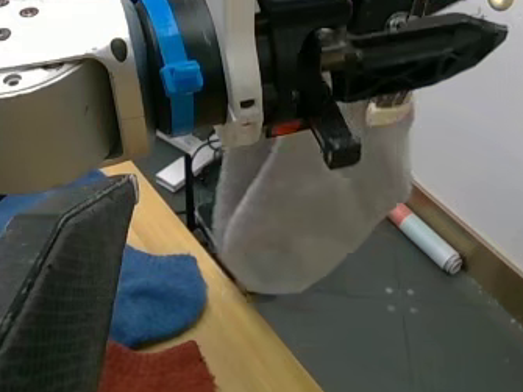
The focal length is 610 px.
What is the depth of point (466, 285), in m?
1.30
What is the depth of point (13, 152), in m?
0.20
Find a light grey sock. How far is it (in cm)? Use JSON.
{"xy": [313, 199], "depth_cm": 31.5}
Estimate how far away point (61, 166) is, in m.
0.21
